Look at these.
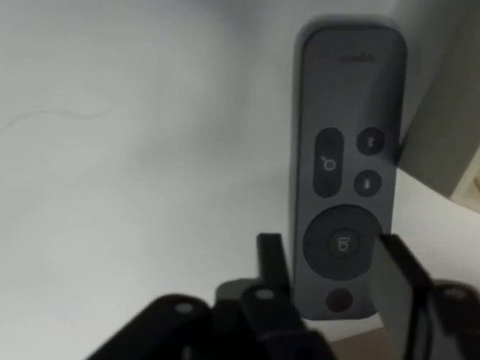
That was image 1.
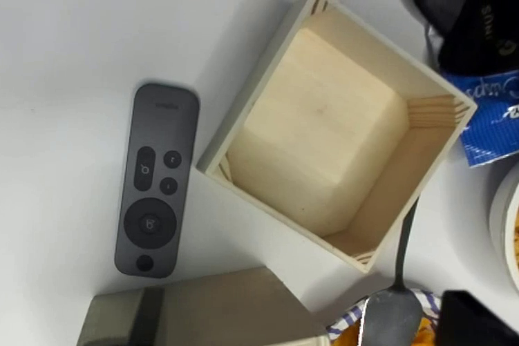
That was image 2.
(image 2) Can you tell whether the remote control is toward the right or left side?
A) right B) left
B)
